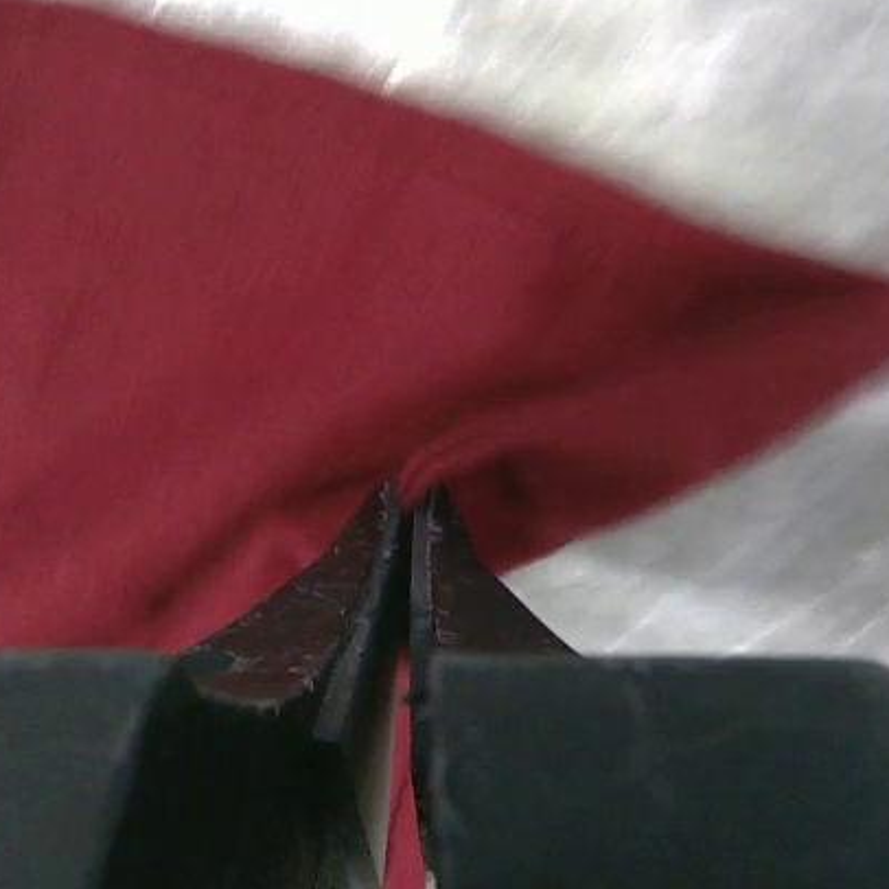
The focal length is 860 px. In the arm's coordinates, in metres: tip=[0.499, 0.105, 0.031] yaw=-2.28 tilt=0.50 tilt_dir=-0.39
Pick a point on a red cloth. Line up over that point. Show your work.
Red cloth: at (101, 301)
Where the gripper would land: (419, 484)
Offset right in the image ≈ -0.059 m
Offset up in the image ≈ 0.030 m
Image right, in the arm's axes = (cos(yaw), sin(yaw)) = (cos(-2.28), sin(-2.28)) = (-0.651, -0.759)
Image up, in the arm's axes = (-sin(yaw), cos(yaw)) = (0.759, -0.651)
Move = offset right · image right + offset up · image up = -0.059 · (-0.651, -0.759) + 0.030 · (0.759, -0.651) = (0.061, 0.025) m
Target = tip + move = (0.499, 0.105) + (0.061, 0.025) = (0.560, 0.130) m
Distance to move = √(0.061² + 0.025²) = 0.066 m
Lined up to begin with (within 0.02 m)? 0.066 ≥ 0.02, so no
